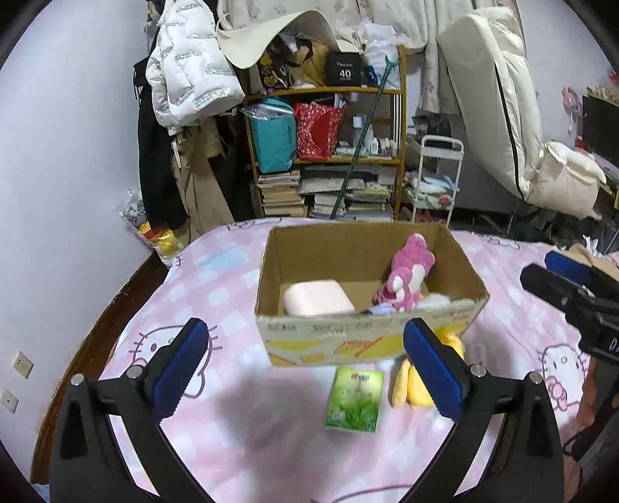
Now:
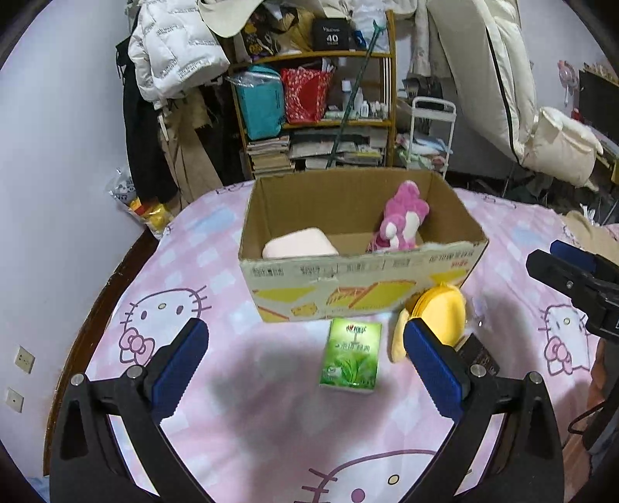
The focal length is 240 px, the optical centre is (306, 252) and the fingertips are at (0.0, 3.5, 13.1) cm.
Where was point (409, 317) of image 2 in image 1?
[410, 367]
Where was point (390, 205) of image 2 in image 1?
[398, 258]
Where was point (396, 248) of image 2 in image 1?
[402, 300]
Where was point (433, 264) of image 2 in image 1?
[435, 320]
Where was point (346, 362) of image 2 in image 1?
[349, 408]
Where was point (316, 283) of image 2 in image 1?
[326, 338]
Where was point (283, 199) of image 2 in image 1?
[296, 250]
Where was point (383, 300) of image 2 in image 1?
[387, 350]
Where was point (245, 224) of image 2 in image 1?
[260, 278]
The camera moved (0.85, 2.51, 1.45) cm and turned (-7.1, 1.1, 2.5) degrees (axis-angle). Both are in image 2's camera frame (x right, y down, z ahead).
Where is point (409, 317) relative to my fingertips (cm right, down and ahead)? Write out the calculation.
Match in image 1: (410, 367)
Lens distortion: too large to triangulate
Depth by eye ≈ 21.5 cm
Right of the camera ≈ 10.2 cm
Down from the camera ≈ 6.4 cm
From the fingertips = (right, down, depth) - fingertips = (10.2, 6.4, 21.5) - (0.0, 3.5, 13.1) = (10.2, 2.9, 8.4) cm
If I closed now, would that point be between the fingertips? no
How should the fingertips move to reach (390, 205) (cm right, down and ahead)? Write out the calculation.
Match in image 1: (398, 258)
Lens distortion: too large to triangulate
Depth by eye ≈ 29.4 cm
Right of the camera ≈ 10.9 cm
Down from the camera ≈ -6.1 cm
From the fingertips = (right, down, depth) - fingertips = (10.9, -6.1, 29.4) - (0.0, 3.5, 13.1) = (10.9, -9.6, 16.3) cm
If I closed now, would that point be between the fingertips? no
